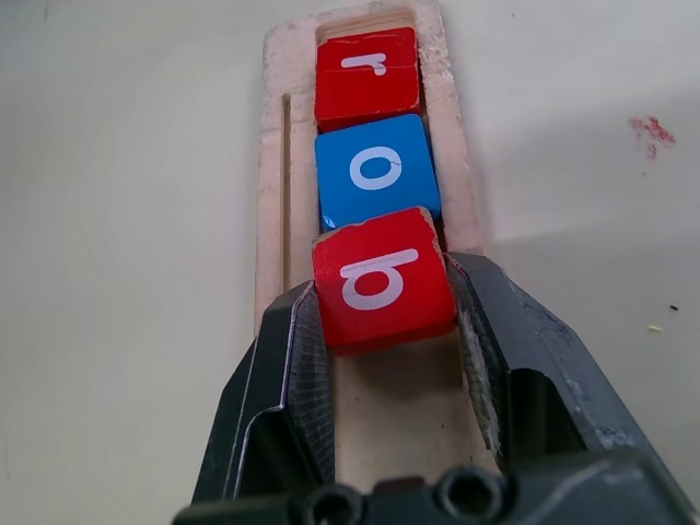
In this photo, of the tray @ (273, 164) and point (376, 298), the one closer to the camera is point (376, 298).
In this image, the depth of point (601, 205) is roughly 109 millimeters.
Point (434, 465) has a depth from the camera of 94 millimeters.
Measured point to point, point (376, 298) and the tray @ (273, 164) are 56 millimeters apart.
From the viewpoint of this photo, point (298, 242) is 117 millimeters away.
Straight-line distance, point (361, 317) to point (581, 295): 54 millimeters.
From the lens, point (302, 164) is about 125 millimeters away.
From point (298, 242) to point (601, 205) it is 79 millimeters.
